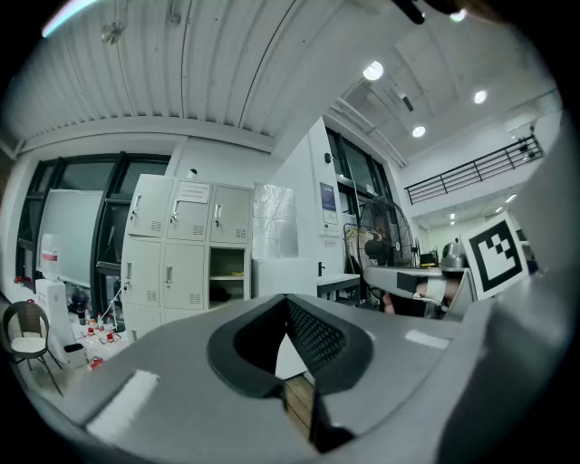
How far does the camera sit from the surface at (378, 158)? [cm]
It's about 434.0cm away.
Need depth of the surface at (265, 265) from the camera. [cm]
I'd say 92.3cm.
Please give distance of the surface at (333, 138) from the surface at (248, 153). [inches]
Close to 119.3in.
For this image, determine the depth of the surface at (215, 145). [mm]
1414mm, roughly.
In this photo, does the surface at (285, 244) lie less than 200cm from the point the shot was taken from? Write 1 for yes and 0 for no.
1
